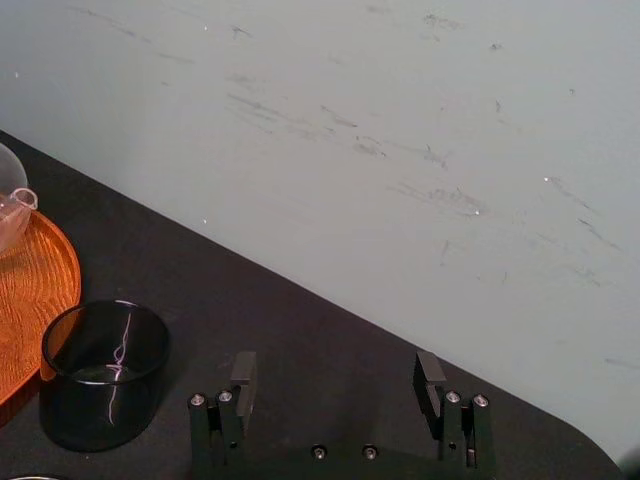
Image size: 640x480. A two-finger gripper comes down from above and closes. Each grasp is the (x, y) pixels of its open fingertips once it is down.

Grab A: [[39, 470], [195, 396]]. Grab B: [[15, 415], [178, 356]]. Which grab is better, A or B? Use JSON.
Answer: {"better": "B", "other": "slips"}

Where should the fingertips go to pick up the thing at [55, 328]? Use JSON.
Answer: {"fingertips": [[16, 375], [181, 373]]}

